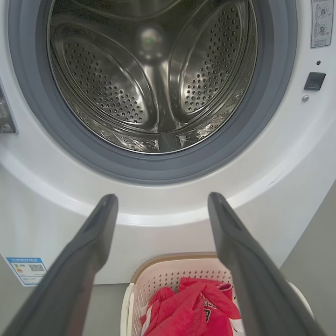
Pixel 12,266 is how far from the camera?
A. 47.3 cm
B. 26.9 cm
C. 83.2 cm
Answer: A. 47.3 cm
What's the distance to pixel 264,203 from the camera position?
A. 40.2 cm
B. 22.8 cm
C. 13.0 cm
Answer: A. 40.2 cm
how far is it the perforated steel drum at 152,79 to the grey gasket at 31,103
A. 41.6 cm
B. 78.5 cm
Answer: A. 41.6 cm
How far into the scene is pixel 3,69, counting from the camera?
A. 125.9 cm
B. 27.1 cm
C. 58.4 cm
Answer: B. 27.1 cm
